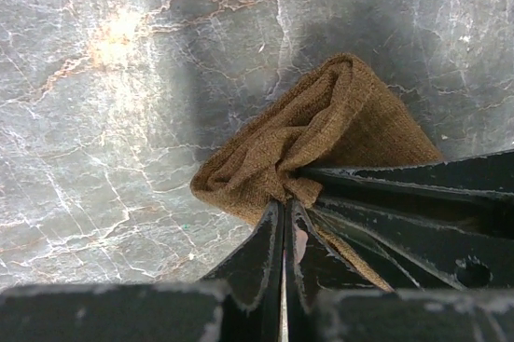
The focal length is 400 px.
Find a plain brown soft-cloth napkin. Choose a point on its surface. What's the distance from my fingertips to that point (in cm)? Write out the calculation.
Where the fingertips would meet: at (284, 209), depth ≈ 14.9 cm
Plain brown soft-cloth napkin: at (340, 124), depth ≈ 14.3 cm
Forward = object depth − fingertip depth = 14.3 − 14.9 = -0.6 cm
Right of the fingertips ≈ 2.0 cm
Down from the fingertips ≈ -3.1 cm
Straight-line distance = √(forward² + right² + down²) = √((-0.6)² + 2.0² + (-3.1)²) = 3.7 cm
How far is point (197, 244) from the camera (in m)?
0.193
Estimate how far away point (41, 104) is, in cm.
14.6
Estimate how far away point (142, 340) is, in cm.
3.1
